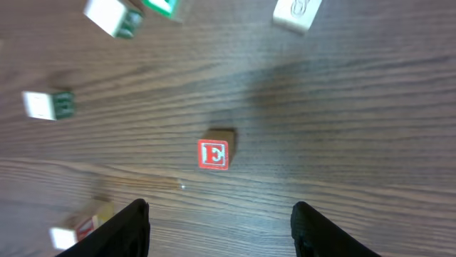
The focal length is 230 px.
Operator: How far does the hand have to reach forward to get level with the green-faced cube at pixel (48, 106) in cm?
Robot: 15.9 cm
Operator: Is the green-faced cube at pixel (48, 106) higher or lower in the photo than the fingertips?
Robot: higher
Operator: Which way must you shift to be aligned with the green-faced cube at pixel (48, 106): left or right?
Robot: left
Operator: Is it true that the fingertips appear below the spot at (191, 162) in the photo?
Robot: yes
